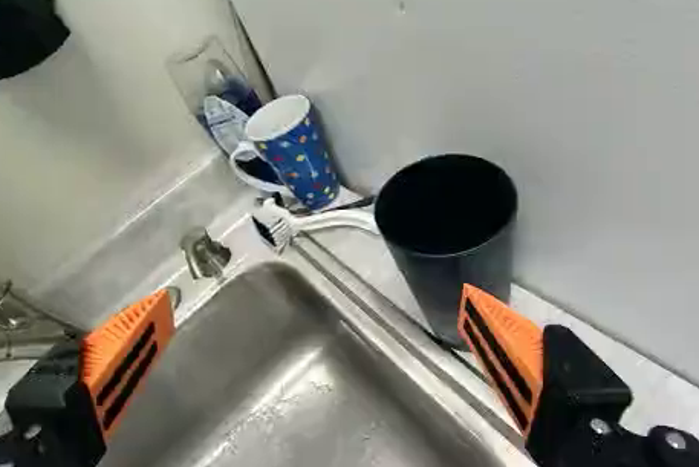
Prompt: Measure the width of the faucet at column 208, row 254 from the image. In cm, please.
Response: approx. 6.5 cm

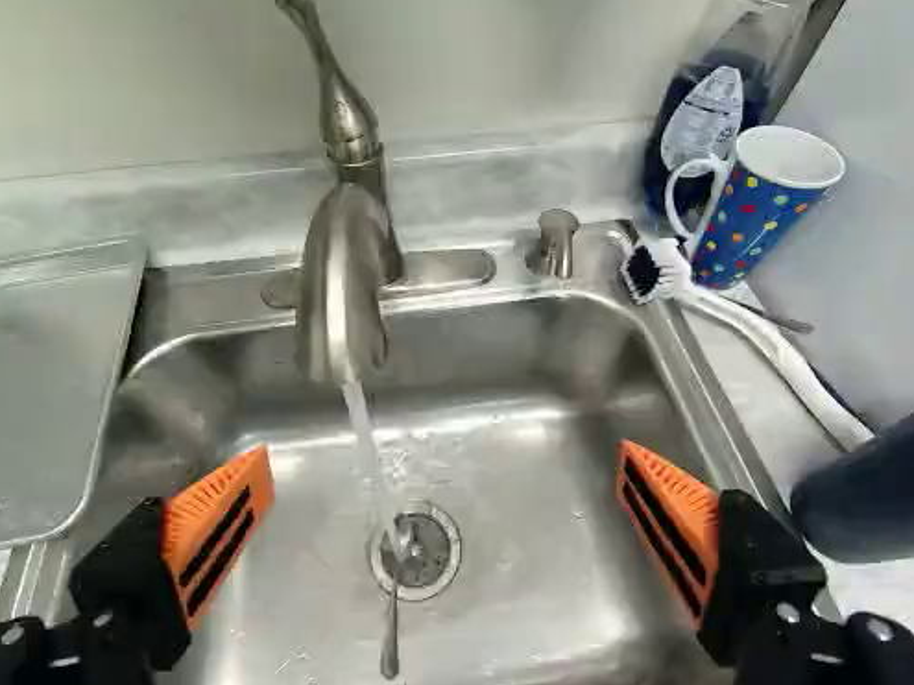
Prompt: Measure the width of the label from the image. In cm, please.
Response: approx. 5.9 cm

